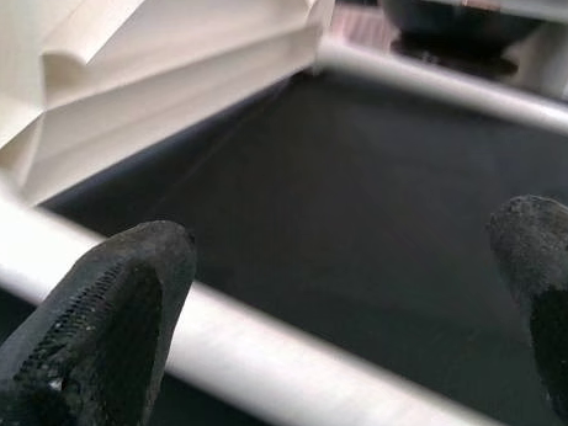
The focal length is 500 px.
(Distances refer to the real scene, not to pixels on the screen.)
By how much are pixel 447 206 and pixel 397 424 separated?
220 mm

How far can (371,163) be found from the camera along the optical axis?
1.340 ft

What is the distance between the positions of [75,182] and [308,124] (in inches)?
8.68

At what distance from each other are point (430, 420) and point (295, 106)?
368mm

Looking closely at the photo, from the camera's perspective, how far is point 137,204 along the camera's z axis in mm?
307

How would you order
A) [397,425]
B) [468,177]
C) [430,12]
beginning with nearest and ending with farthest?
[397,425]
[468,177]
[430,12]

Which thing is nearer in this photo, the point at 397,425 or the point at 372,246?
the point at 397,425

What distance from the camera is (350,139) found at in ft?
1.452

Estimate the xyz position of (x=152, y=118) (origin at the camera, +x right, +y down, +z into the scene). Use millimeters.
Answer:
(-101, -73, 384)

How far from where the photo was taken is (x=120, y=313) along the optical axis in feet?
0.230

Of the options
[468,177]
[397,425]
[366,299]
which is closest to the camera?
[397,425]

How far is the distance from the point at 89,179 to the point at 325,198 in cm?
15.5

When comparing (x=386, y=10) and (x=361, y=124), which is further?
(x=386, y=10)

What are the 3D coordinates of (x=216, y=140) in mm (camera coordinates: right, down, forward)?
(-54, -58, 403)

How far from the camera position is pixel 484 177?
42.4cm

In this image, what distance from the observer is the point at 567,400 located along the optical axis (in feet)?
0.243

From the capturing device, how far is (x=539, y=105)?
55.8 centimetres

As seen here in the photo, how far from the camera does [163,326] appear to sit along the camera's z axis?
0.083 m

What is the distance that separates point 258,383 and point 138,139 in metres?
0.236

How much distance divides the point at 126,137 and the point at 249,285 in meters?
0.165

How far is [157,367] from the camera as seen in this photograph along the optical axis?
83mm

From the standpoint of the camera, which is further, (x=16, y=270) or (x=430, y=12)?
(x=430, y=12)

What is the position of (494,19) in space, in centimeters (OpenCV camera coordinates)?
(37.1, -34.1, 83.9)
